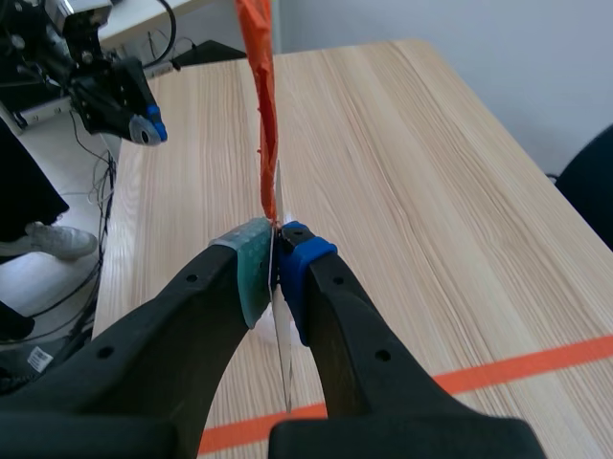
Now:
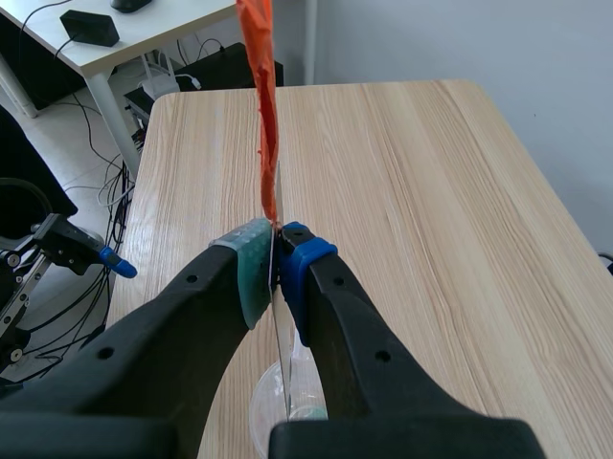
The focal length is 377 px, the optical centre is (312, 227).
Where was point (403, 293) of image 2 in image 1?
[365, 208]
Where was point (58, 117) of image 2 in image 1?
[43, 131]
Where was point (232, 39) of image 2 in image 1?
[204, 37]
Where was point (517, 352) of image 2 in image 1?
[466, 243]
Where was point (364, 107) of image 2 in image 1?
[324, 69]
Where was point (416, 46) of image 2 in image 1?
[374, 23]
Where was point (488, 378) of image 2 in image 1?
[442, 264]
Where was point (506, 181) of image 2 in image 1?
[453, 116]
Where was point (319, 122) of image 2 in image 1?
[284, 84]
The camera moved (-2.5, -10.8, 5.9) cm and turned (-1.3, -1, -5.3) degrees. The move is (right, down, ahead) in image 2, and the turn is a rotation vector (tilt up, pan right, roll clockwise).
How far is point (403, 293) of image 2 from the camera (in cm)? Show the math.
Match in image 1: (365, 208)
Lens distortion: small
With the camera's turn undone = (365, 208) rotated by (1.3, 1, 5.3) degrees = (374, 205)
Shift in y = 205 - 293 = -88 px
Pixels from centre = 205 - 227 = -22 px
Depth = (focal length · move down - pixels from centre · move ahead) / shift = (377 · (-10.8) - (-22) · 5.9) / (-88) = (-4071.6 - (-129.8)) / (-88) = -3941.8 / (-88) = 44.8 cm
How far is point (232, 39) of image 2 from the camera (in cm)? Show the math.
Match in image 1: (204, 37)
Lens distortion: small
With the camera's turn undone = (204, 37) rotated by (1.3, 1, 5.3) degrees = (228, 18)
Shift in y = 18 - 39 = -21 px
Pixels from centre = 18 - 227 = -209 px
Depth = (focal length · move down - pixels from centre · move ahead) / shift = (377 · (-10.8) - (-209) · 5.9) / (-21) = (-4071.6 - (-1233.1)) / (-21) = -2838.5 / (-21) = 135.2 cm
